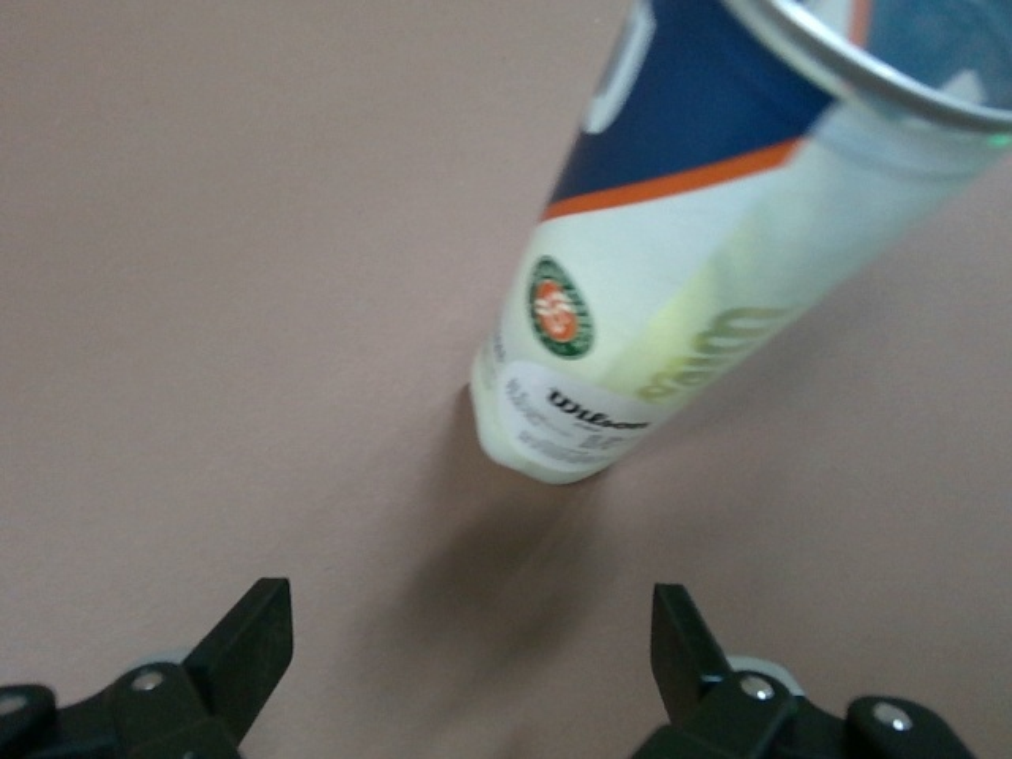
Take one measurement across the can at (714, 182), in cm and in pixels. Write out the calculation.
Real span ~ 6.7 cm
Edges: (613, 52), (810, 306)
Span in pixels = sqrt((810 - 613)**2 + (306 - 52)**2) = 321 px
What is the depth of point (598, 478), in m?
0.27
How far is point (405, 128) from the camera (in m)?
0.33
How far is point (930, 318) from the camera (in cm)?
36.8
